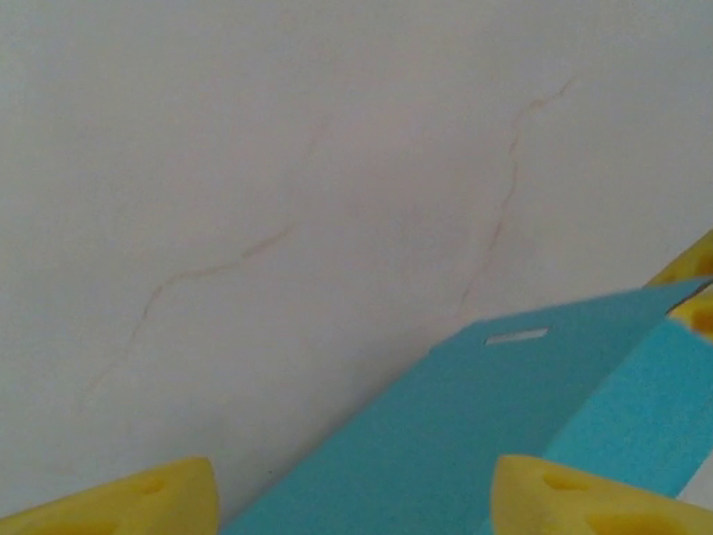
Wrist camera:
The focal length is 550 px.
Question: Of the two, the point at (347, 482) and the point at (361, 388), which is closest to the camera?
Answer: the point at (347, 482)

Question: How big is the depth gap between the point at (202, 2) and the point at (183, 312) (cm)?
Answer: approx. 5.2 cm

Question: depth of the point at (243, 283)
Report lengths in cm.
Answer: approx. 27.1 cm

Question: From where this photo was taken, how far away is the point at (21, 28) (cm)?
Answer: approx. 27.7 cm

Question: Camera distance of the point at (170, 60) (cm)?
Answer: approx. 29.5 cm

